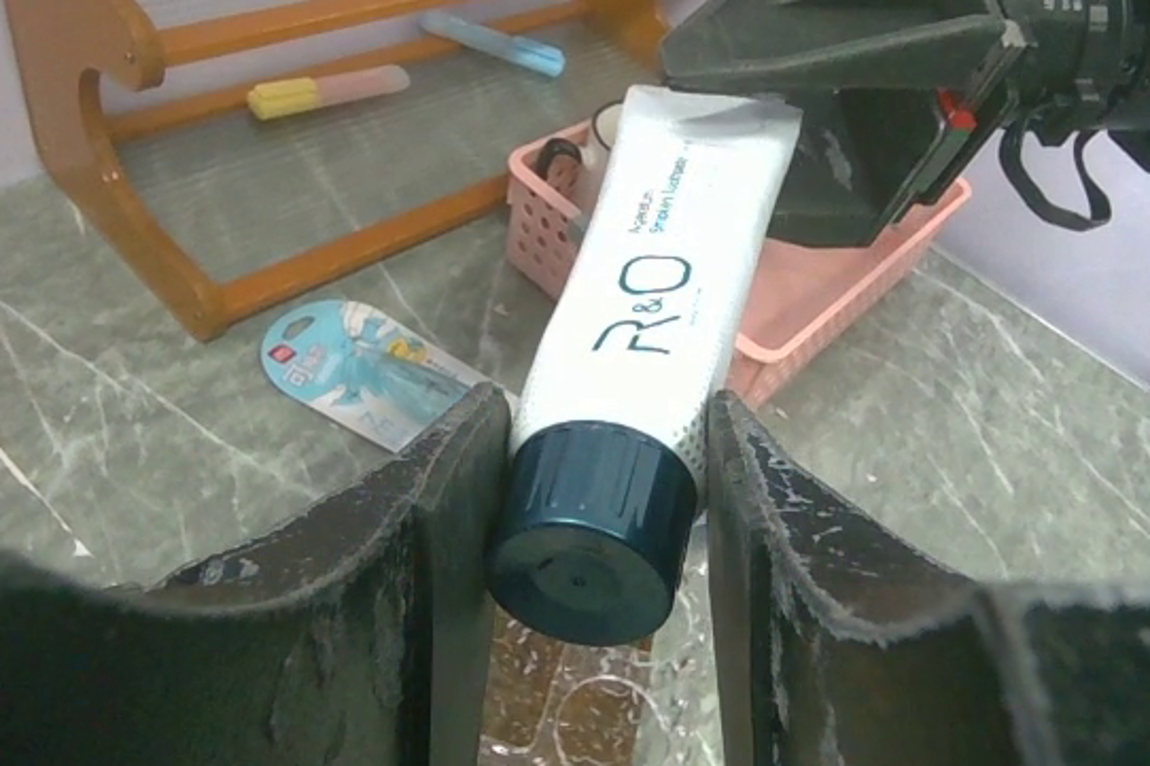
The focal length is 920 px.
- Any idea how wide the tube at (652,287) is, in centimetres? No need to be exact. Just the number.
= 3
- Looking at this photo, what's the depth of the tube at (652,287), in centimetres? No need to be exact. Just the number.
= 16
